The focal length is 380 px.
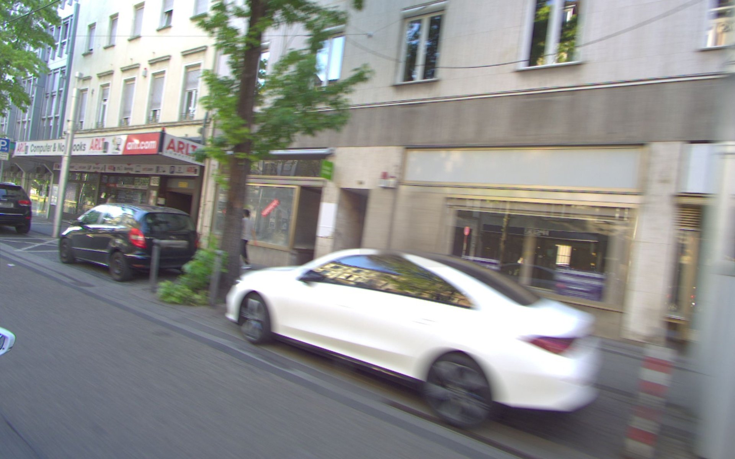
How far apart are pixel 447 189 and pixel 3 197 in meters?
14.9

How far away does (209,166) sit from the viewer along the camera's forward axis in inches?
566

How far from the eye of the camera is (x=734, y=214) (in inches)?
164

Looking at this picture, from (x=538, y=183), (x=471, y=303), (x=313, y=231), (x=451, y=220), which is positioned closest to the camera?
(x=471, y=303)

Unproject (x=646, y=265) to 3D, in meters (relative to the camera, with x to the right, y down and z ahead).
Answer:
(5.28, 0.46, 7.18)

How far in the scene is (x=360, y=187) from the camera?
10.7m

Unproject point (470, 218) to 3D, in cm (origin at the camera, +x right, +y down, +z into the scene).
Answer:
(424, -88, 1583)

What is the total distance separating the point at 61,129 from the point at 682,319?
31577 millimetres

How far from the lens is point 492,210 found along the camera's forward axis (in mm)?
8911

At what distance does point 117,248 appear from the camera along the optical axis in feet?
25.7

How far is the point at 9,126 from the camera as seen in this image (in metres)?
27.4

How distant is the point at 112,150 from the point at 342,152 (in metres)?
9.92

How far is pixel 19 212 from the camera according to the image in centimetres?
1330

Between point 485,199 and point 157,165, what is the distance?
46.3 feet

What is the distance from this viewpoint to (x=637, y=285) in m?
7.23

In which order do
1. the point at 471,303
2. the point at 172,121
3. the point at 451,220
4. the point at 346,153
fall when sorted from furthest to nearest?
the point at 172,121 > the point at 346,153 > the point at 451,220 > the point at 471,303

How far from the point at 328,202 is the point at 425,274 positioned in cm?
775

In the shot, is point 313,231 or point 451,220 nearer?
point 451,220

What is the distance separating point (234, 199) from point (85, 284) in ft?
11.4

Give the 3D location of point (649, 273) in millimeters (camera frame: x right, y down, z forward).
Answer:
(5314, 612, 7158)

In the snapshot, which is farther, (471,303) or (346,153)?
(346,153)

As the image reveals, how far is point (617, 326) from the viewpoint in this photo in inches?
290
